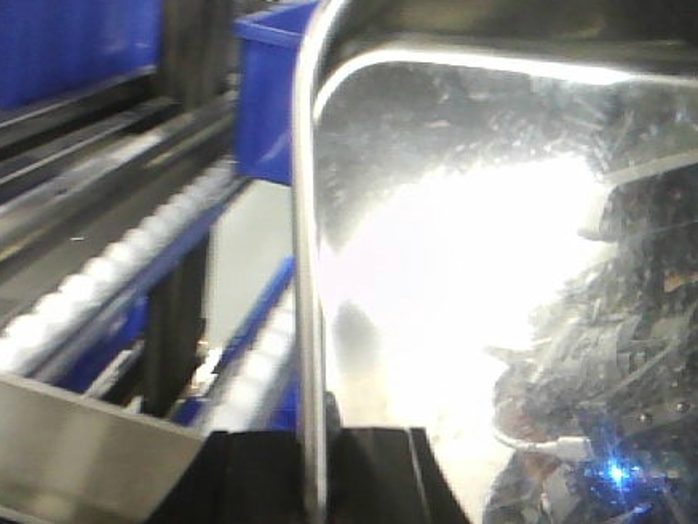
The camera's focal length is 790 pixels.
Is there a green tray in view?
No
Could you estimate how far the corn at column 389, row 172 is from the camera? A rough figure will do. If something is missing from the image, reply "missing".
missing
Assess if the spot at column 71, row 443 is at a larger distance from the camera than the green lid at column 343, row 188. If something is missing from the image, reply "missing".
missing
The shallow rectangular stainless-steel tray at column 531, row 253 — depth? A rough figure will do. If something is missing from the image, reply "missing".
The distance from the camera to the shallow rectangular stainless-steel tray at column 531, row 253 is 20 cm.
